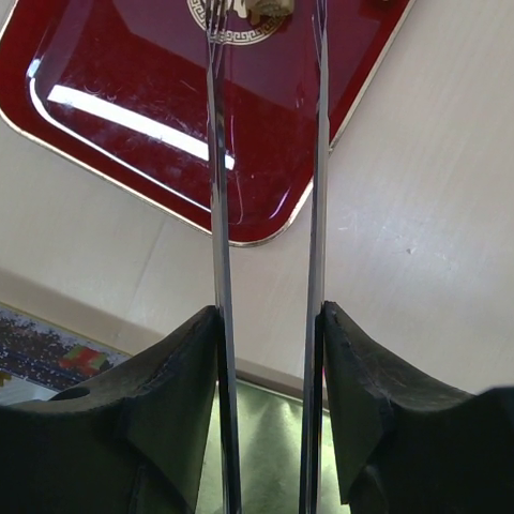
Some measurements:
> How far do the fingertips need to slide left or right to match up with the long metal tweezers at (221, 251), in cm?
3.0cm left.
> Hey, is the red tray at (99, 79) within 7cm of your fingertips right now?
No.
